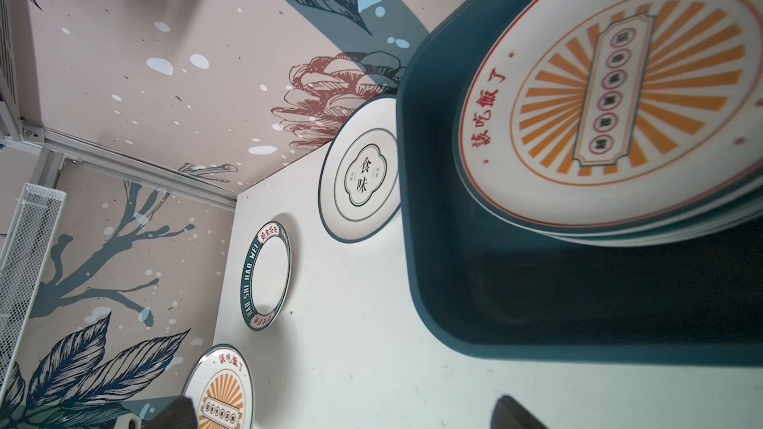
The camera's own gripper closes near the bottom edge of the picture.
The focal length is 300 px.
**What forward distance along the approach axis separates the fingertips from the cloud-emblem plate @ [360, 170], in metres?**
approx. 0.336 metres

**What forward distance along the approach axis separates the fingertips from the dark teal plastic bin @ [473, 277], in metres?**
approx. 0.145 metres

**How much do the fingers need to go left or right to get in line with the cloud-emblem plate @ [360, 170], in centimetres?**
right: 2.7 centimetres

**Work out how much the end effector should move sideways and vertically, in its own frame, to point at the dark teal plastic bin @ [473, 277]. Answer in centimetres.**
right: 10.9 centimetres and down: 5.0 centimetres

